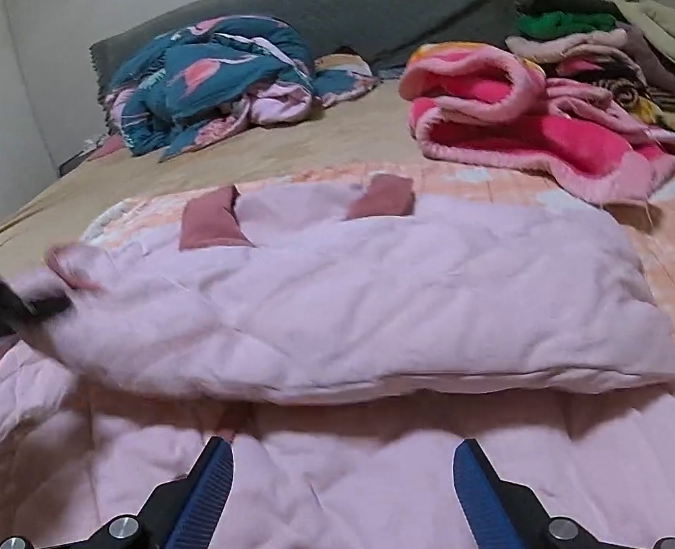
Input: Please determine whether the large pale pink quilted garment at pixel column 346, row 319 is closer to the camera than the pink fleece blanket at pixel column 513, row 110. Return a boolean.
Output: True
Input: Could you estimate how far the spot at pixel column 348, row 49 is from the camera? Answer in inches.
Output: 66 in
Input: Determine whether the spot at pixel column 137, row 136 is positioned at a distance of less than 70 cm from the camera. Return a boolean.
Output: False
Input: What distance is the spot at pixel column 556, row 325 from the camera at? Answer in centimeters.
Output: 17 cm
